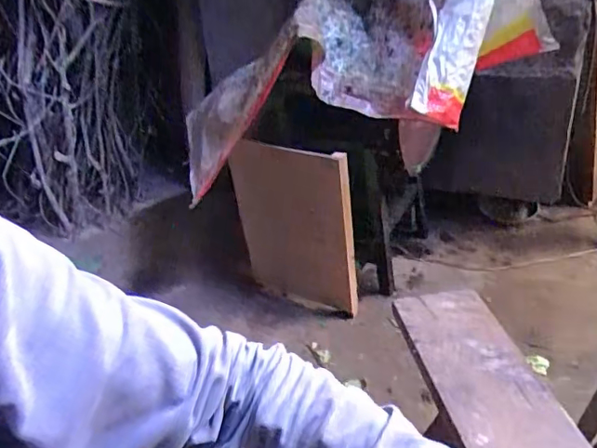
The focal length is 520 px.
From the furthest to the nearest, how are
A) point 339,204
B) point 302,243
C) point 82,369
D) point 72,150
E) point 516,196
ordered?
point 72,150
point 516,196
point 302,243
point 339,204
point 82,369

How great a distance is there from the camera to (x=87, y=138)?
2.063 meters

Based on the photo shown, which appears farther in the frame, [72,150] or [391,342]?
[72,150]

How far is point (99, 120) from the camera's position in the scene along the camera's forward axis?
6.742ft

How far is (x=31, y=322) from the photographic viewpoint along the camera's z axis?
0.866 feet

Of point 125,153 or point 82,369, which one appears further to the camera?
point 125,153

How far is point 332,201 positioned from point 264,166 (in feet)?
0.667

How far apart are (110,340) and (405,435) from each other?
0.186m

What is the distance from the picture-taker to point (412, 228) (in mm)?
1705

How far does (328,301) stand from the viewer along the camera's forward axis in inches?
59.44

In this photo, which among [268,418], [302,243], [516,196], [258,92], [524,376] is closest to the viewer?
[268,418]

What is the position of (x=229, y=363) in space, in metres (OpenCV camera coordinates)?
(-0.047, 0.094, 0.354)

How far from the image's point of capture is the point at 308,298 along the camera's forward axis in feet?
5.081

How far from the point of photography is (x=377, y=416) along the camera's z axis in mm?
341

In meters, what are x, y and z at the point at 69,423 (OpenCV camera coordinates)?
(-0.121, 0.106, 0.277)

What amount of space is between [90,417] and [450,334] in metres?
0.555

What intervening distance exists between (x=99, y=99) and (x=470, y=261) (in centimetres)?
147.9

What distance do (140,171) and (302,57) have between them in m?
1.105

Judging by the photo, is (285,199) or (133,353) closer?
(133,353)

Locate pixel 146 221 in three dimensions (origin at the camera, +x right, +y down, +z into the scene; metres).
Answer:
(-0.627, -0.010, 2.163)

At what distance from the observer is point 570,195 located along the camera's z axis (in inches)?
68.62

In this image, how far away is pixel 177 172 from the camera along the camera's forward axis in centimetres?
208.1

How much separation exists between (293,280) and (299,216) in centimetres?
22.9
